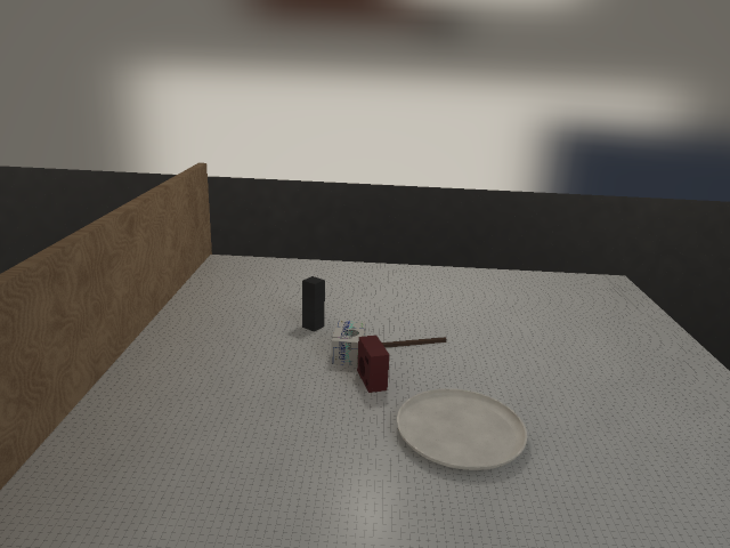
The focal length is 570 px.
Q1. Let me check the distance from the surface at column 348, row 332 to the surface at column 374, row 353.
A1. 13cm.

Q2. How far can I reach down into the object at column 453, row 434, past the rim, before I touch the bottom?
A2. 1cm.

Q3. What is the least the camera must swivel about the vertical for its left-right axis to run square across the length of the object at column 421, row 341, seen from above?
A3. 74°.

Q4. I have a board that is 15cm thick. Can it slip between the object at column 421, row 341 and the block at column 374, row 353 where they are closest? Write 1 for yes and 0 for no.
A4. 0

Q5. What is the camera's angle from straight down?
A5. 69°.

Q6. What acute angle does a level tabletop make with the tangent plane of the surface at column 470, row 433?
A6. 0°.

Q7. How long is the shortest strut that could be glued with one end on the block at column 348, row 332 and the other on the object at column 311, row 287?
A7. 6cm.

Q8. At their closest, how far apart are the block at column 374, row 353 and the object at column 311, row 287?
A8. 16cm.

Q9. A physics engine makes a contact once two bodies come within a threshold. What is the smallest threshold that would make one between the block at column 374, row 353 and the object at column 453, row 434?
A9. 5cm.

